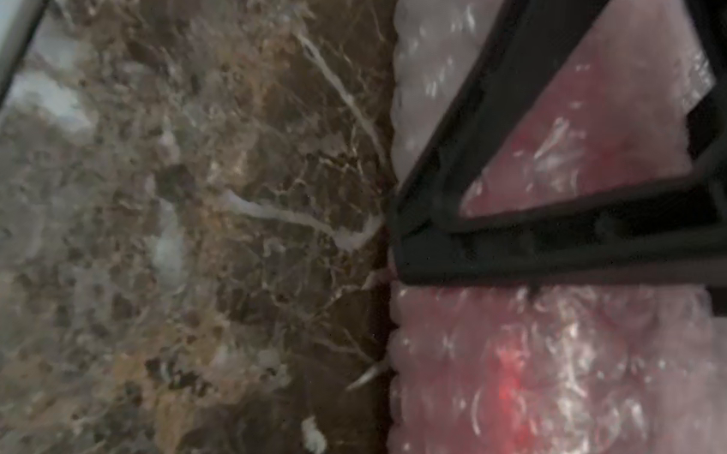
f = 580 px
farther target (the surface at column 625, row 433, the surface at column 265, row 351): surface at column 265, row 351
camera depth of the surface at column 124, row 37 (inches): 5
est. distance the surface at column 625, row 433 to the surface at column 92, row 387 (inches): 4
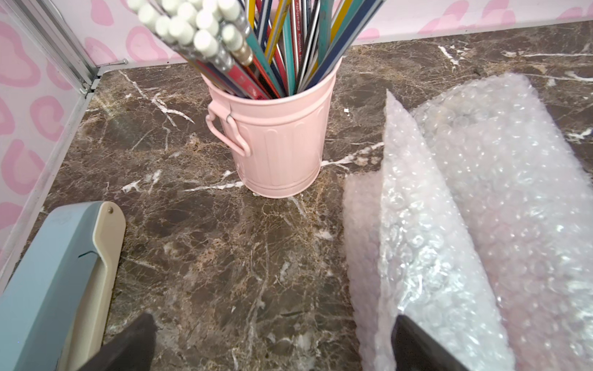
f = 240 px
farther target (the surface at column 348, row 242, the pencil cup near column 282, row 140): surface at column 348, row 242
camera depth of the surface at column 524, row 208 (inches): 6
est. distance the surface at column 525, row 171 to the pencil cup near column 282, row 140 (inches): 6
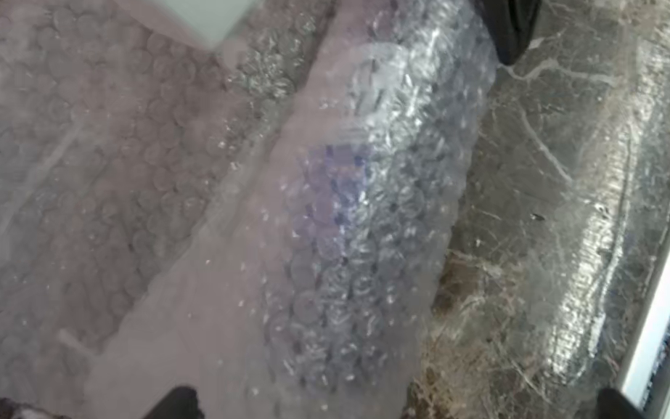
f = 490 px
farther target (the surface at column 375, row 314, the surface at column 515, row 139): surface at column 515, row 139
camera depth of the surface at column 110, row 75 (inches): 9
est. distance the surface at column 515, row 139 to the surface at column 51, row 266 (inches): 9
